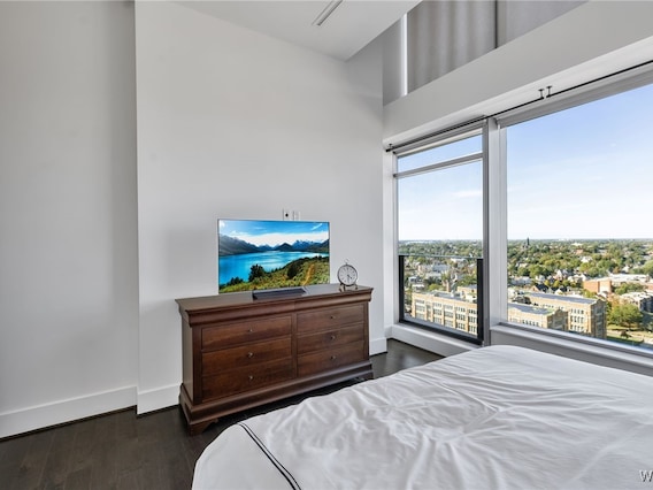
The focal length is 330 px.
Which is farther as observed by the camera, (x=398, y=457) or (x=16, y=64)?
(x=16, y=64)

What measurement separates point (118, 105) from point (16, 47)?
25.9 inches

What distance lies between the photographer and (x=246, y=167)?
3108 millimetres

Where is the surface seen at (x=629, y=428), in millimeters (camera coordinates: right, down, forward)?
(971, 587, 1030)

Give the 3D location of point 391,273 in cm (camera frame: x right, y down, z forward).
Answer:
(89, 38, 452)

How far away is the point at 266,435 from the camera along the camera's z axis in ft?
3.50

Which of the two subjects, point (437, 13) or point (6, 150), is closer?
point (6, 150)

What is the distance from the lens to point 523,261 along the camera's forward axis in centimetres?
317

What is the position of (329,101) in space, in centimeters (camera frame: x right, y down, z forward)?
(4, -154, 360)

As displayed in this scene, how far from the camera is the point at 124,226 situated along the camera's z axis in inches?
109

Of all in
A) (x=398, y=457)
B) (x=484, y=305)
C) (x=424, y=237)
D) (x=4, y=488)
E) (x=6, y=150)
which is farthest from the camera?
(x=424, y=237)

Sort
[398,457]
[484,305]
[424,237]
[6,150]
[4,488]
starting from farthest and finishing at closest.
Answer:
[424,237]
[484,305]
[6,150]
[4,488]
[398,457]

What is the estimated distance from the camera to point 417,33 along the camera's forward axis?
13.1 ft

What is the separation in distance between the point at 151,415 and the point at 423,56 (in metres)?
4.50

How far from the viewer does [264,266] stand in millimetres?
2926

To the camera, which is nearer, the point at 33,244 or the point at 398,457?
the point at 398,457

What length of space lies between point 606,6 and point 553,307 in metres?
2.32

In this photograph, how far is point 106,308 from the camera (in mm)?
2708

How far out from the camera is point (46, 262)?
8.29 ft

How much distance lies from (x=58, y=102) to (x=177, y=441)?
255 cm

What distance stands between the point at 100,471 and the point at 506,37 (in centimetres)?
451

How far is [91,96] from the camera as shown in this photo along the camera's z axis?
264 cm

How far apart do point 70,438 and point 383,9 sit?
4.01 m
